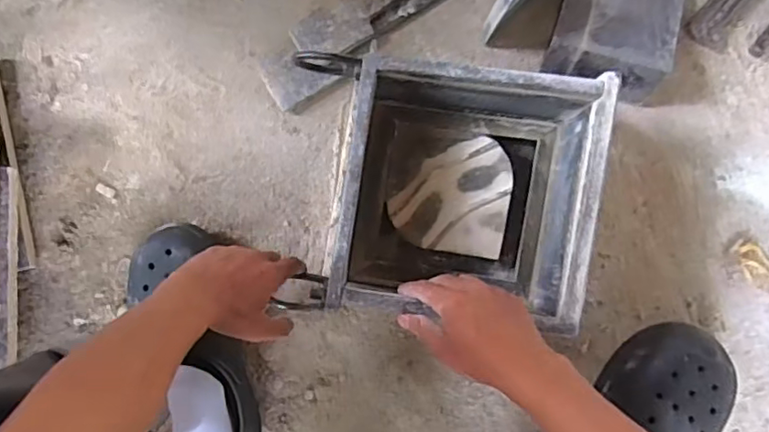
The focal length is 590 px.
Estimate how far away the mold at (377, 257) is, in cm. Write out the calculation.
Edges: (336, 177), (601, 205)
Real size ≈ 26.5 cm
Apparent size = √((601 - 336)² + (205 - 177)²) = 266 px
Depth = focal length · real size / apparent size = 590 · 26.5 / 266 = 58.8 cm
